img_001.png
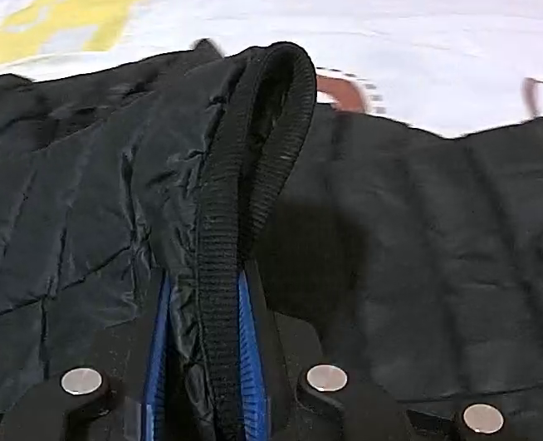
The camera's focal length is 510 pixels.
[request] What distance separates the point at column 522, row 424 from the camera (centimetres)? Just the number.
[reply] 17.1
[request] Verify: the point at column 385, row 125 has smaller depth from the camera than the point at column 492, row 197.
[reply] no
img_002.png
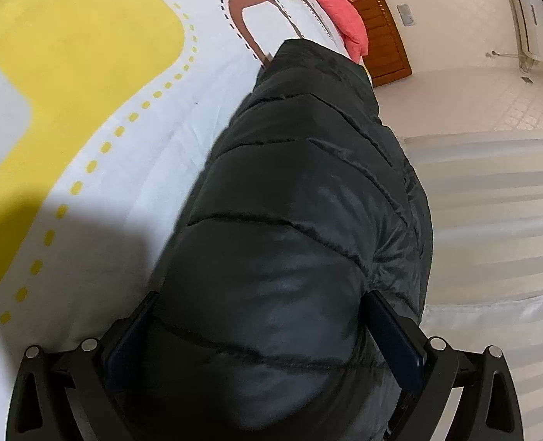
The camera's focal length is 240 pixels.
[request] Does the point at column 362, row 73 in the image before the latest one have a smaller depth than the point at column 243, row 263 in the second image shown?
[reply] no
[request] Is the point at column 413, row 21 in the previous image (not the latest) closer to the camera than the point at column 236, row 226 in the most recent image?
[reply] no
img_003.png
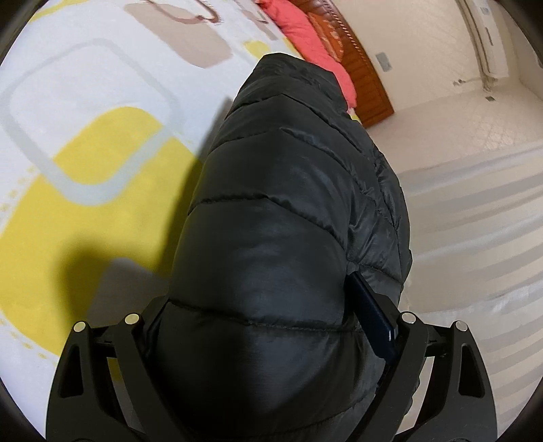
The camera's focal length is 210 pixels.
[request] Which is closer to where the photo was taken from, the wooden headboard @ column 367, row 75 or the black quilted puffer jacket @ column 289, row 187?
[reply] black quilted puffer jacket
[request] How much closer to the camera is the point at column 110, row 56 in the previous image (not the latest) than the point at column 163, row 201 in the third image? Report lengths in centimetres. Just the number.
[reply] 7.5
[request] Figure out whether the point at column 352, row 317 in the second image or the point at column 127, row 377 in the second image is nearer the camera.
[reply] point at column 127, row 377 in the second image
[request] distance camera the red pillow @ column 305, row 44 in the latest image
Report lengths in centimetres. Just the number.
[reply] 80.2
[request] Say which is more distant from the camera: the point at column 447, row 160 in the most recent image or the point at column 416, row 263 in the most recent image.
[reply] point at column 447, row 160 in the most recent image
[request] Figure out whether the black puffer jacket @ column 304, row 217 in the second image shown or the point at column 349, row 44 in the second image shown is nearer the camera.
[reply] black puffer jacket @ column 304, row 217 in the second image shown
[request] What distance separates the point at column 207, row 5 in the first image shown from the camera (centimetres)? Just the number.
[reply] 47.6
